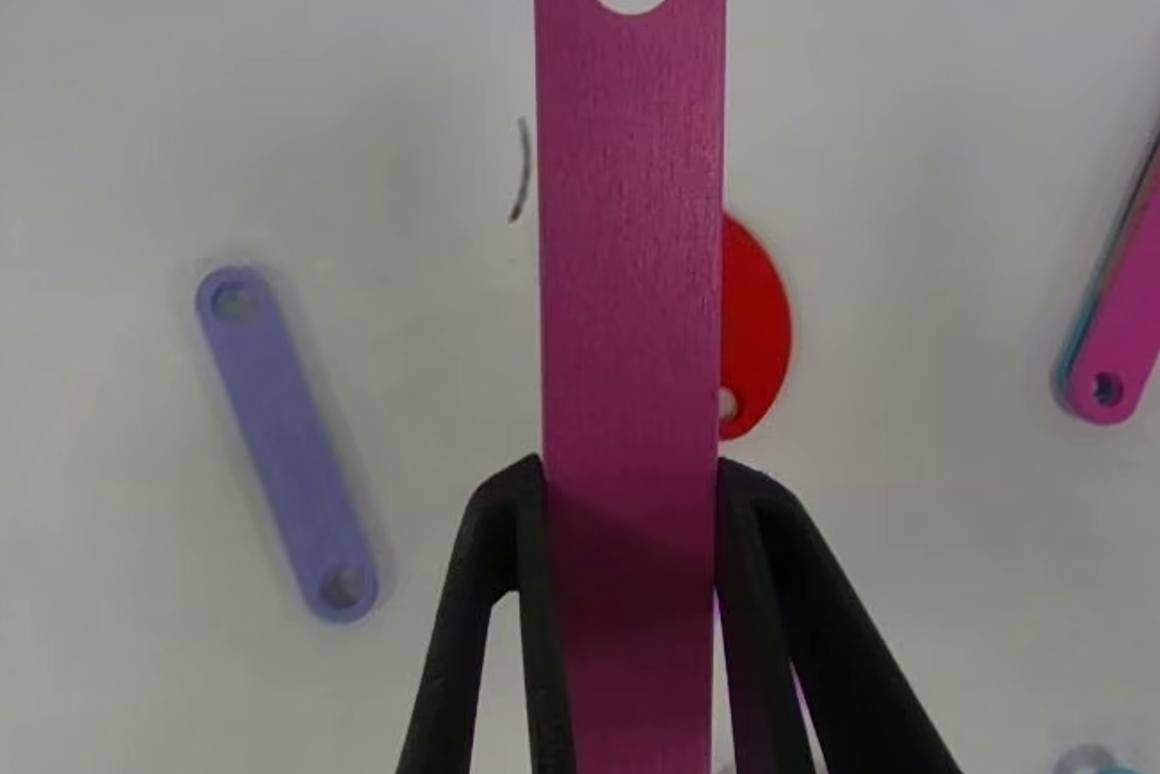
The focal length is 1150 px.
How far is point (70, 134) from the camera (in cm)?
27.3
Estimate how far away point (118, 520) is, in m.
0.267
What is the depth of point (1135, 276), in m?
0.303
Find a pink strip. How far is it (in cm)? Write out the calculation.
Position in the image: (621, 559)
Edges: (548, 489), (714, 489)
Size in pixels = 714 - 548 = 166 px
Real size ≈ 1.7 cm
Depth = focal length * real size / size in pixels = 1150 * 1.7 / 166 = 11.8 cm
